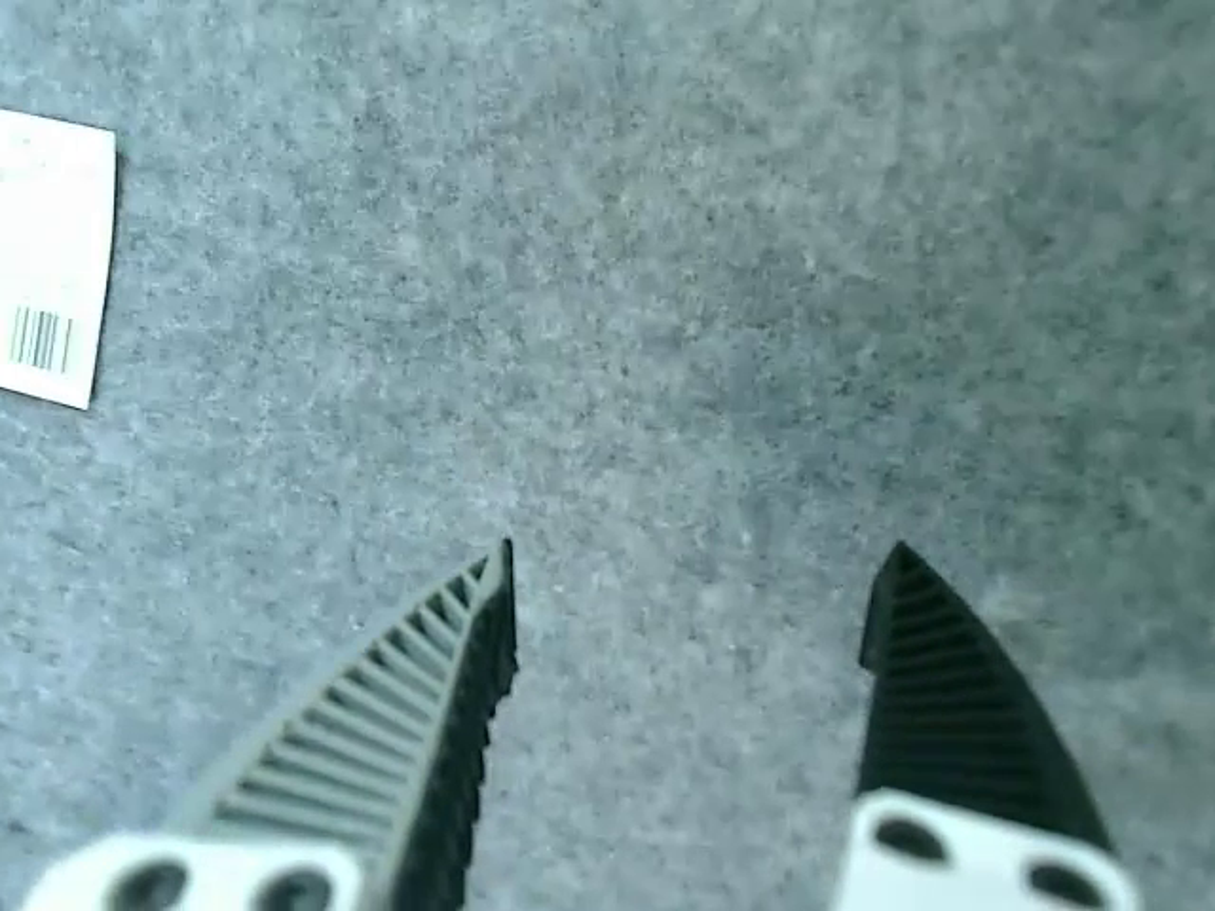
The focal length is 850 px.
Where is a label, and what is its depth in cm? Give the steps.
Location: (48, 257)
Edges: (58, 120), (58, 403)
Size in pixels = 403 - 120 = 283 px
Real size ~ 6.4 cm
Depth = focal length * real size / size in pixels = 850 * 6.4 / 283 = 19.2 cm
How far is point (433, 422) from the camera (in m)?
0.18
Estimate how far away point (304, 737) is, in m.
0.09
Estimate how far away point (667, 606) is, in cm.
17.7
